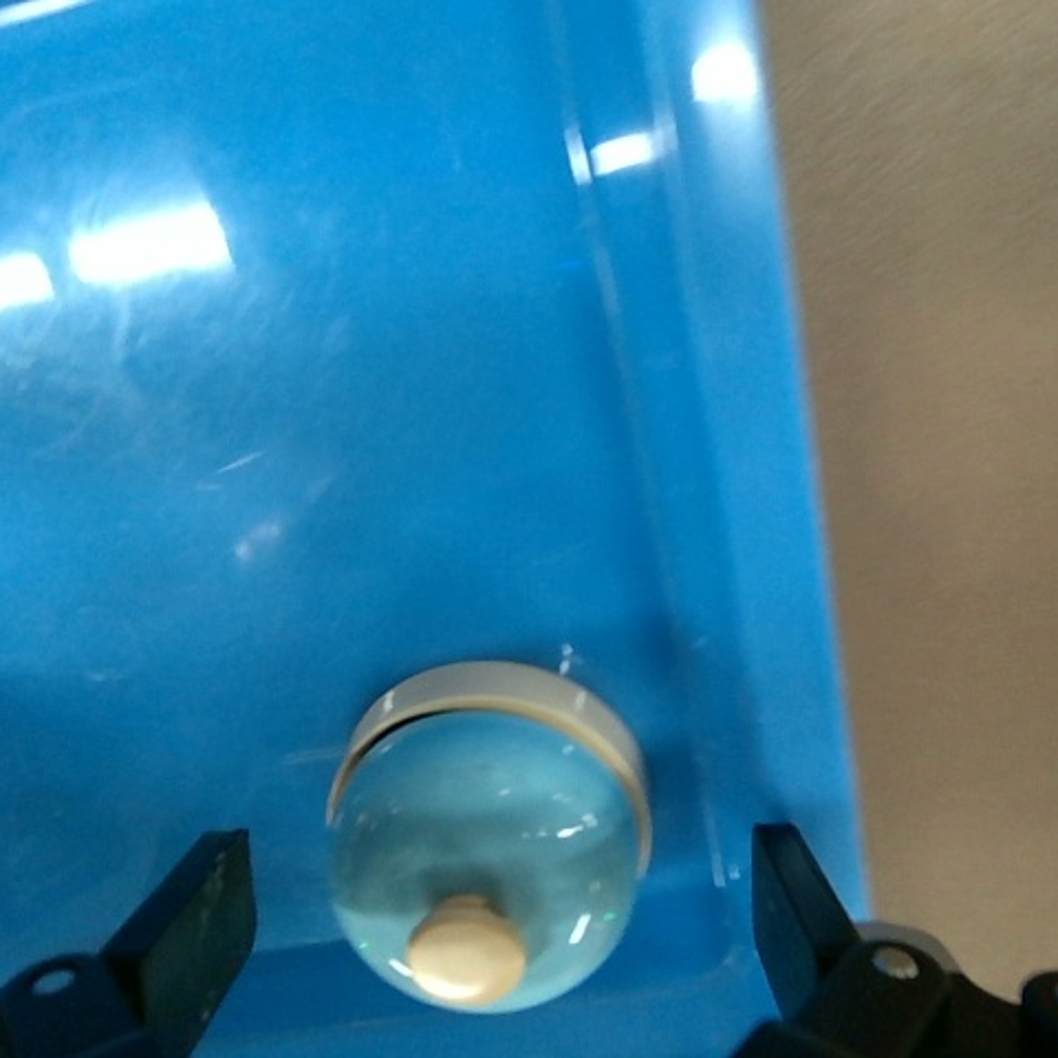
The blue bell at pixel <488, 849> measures 2.3 inches across.
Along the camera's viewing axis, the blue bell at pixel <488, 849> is 5.7 inches out.
